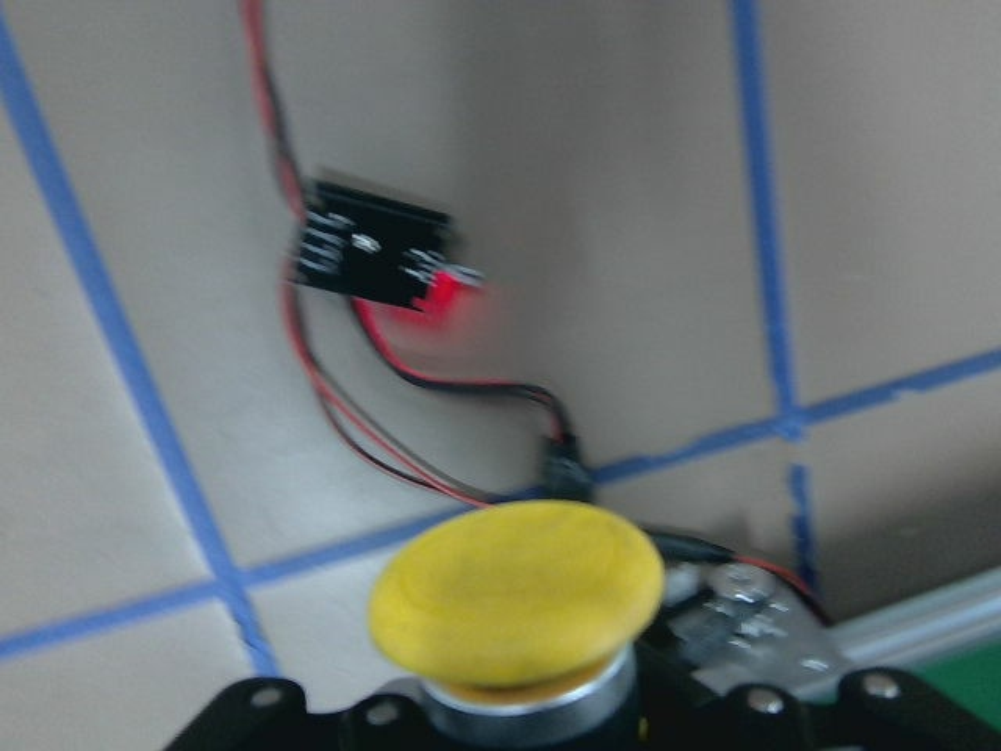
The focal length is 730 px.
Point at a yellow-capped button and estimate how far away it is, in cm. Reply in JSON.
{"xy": [526, 593], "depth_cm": 12.1}
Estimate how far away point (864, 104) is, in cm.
27.2
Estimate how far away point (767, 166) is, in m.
0.274
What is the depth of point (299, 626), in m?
0.305
